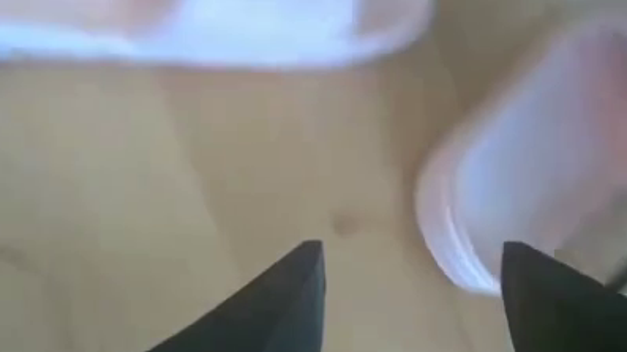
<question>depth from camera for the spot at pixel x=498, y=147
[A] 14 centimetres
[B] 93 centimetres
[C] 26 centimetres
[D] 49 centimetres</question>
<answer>[C] 26 centimetres</answer>
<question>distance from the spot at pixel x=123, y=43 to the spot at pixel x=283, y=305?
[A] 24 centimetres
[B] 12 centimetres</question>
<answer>[B] 12 centimetres</answer>
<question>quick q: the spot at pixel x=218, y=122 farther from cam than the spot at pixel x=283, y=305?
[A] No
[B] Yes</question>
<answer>[B] Yes</answer>
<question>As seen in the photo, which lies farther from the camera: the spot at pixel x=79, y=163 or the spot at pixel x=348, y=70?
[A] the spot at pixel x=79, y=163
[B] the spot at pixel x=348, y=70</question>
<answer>[B] the spot at pixel x=348, y=70</answer>
